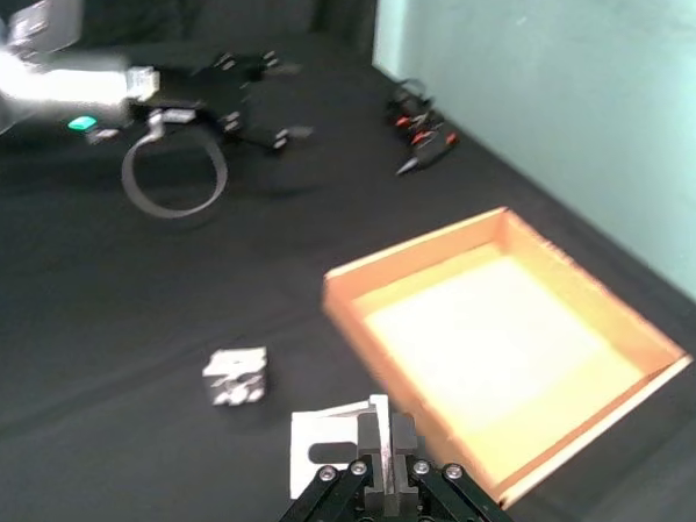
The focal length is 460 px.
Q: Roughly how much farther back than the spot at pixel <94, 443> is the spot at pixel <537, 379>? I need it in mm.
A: around 69 mm
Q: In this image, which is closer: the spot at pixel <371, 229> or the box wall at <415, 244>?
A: the box wall at <415, 244>
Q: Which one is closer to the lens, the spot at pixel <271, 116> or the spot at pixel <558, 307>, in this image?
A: the spot at pixel <558, 307>
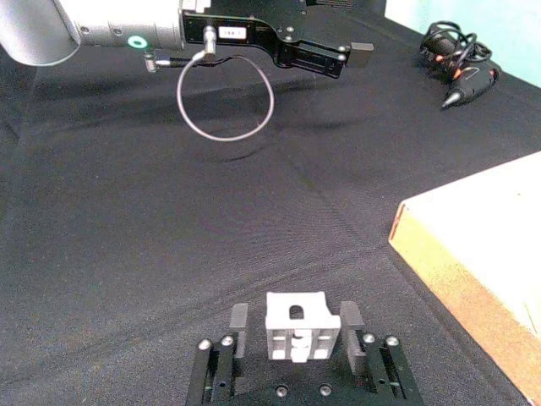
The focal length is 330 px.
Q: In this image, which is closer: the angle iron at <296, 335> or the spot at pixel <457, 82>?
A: the angle iron at <296, 335>
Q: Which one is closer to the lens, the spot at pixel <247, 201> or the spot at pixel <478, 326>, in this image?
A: the spot at pixel <478, 326>
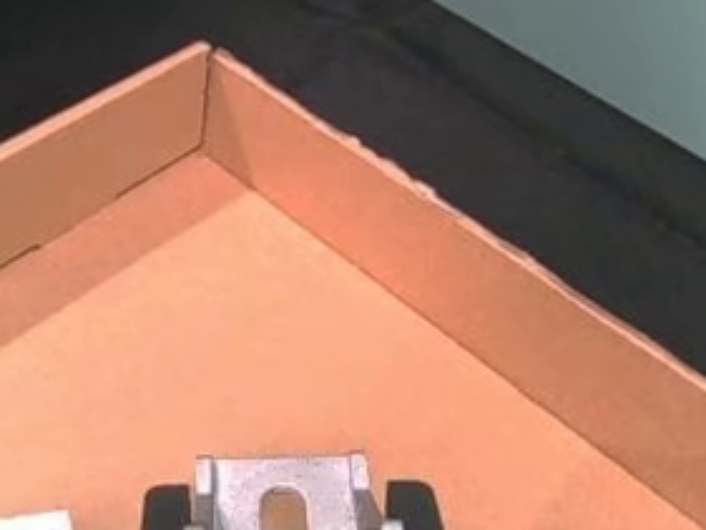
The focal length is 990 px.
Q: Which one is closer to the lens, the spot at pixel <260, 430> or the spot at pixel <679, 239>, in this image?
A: the spot at pixel <260, 430>
